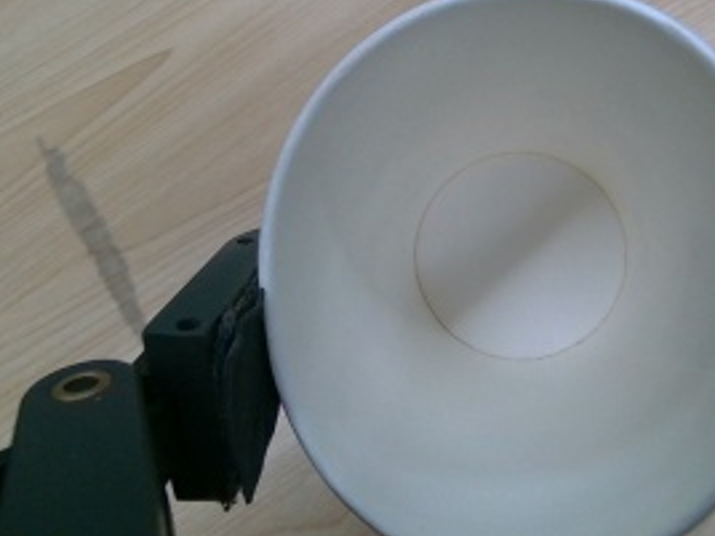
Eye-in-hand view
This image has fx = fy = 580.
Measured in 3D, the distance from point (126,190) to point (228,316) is 0.138 m.
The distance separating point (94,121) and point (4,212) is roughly 0.041 m.
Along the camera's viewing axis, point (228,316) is 0.077 m out.
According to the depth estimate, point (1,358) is 0.191 m from the camera.
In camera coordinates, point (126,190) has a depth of 0.198 m.
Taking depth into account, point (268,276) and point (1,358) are 0.144 m apart.
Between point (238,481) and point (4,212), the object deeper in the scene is point (4,212).
